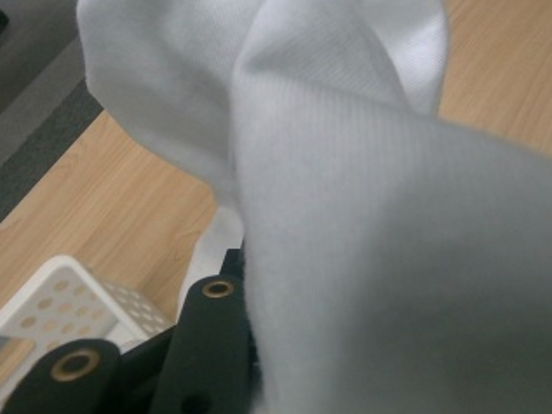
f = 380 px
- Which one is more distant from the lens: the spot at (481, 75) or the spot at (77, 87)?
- That would be the spot at (77, 87).
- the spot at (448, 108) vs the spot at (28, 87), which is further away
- The spot at (28, 87), I'd say.
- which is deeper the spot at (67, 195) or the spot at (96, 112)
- It's the spot at (96, 112).
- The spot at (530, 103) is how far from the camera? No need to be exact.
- Its depth is about 283 millimeters.
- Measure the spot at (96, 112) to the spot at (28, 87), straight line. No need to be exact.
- Around 363 millimeters, point to point.
